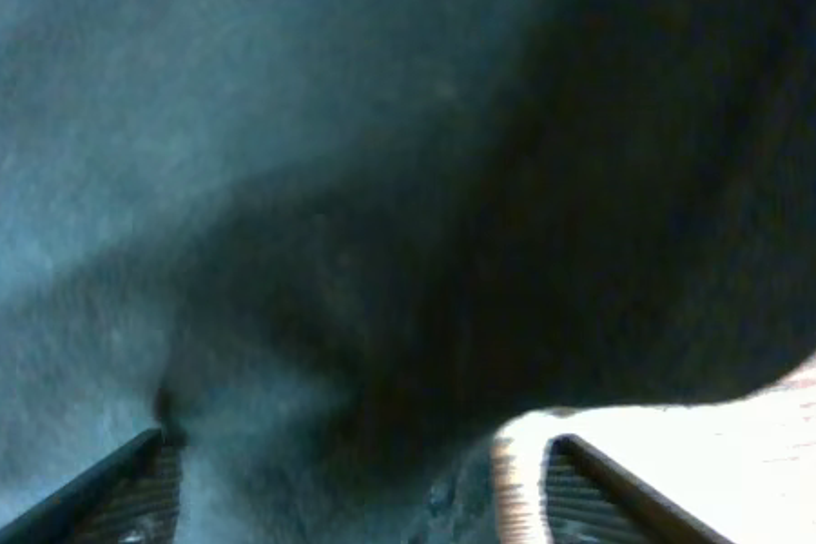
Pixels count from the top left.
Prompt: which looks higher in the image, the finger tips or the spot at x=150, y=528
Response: the finger tips

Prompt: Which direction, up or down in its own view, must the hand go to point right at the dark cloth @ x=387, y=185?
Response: up

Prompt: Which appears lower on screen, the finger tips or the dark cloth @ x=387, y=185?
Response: the finger tips

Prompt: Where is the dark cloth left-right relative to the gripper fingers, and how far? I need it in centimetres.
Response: right by 0.4

